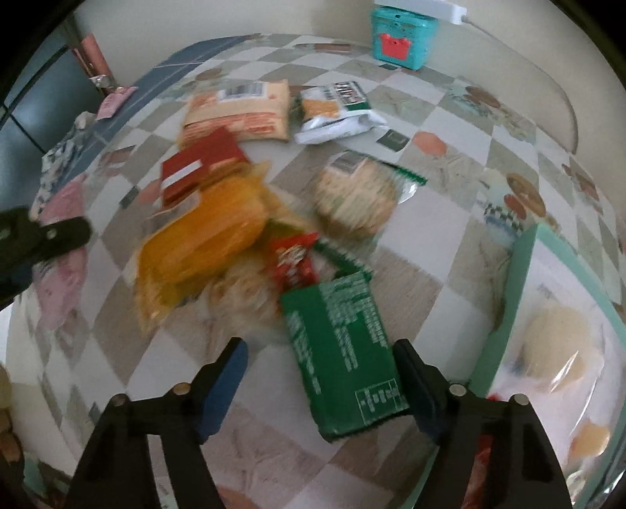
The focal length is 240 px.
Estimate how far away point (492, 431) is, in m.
0.053
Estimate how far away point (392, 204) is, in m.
0.124
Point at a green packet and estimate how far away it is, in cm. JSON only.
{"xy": [344, 356], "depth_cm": 9.4}
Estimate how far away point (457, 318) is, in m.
0.122
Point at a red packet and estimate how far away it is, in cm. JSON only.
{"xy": [216, 154], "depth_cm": 13.9}
